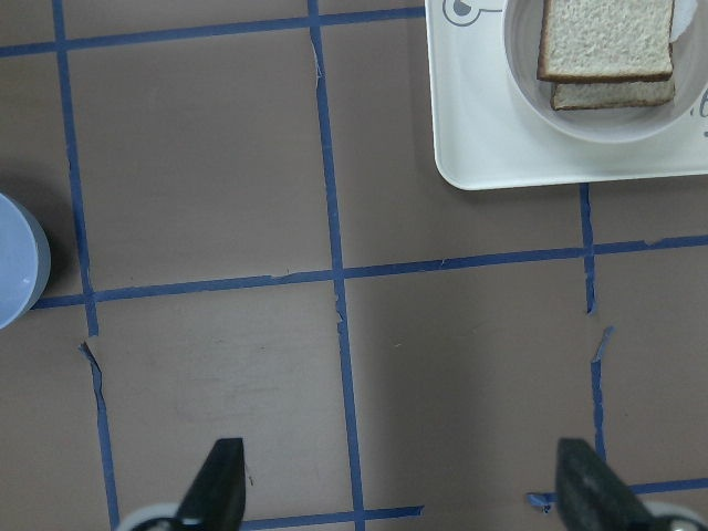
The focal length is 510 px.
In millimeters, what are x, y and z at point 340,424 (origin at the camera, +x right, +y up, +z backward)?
(-16, -152, -498)

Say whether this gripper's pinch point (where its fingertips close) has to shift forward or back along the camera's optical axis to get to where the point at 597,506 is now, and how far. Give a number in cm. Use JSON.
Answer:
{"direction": "back", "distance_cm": 4.0}

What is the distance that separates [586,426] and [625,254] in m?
0.168

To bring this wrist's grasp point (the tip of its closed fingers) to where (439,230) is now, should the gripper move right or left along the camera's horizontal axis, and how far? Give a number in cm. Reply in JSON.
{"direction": "right", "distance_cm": 6.6}

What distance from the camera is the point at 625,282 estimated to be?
48.7 cm

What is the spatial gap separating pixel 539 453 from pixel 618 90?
34.6cm

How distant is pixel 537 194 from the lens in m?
0.487

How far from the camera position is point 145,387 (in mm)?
496

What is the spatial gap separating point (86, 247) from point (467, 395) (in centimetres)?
39.1

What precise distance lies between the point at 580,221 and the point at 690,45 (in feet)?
0.606

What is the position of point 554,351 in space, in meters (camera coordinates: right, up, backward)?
(0.188, -0.080, -0.489)

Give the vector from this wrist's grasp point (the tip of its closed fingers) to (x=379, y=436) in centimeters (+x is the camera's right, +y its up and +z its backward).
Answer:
(1.0, -10.6, -33.8)

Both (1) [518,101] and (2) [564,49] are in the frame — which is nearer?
(2) [564,49]

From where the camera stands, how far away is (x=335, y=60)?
48.1 centimetres

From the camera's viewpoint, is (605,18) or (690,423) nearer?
(605,18)

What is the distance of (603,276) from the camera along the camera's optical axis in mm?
487

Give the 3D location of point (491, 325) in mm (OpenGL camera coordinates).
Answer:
(129, -56, -491)

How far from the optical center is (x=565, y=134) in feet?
1.588

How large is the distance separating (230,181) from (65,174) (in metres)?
0.157

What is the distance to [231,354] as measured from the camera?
49.5 centimetres

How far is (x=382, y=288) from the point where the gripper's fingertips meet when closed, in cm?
33.3

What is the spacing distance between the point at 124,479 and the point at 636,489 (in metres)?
0.497

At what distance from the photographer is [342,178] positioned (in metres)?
0.486

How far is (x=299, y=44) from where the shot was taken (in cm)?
48.1
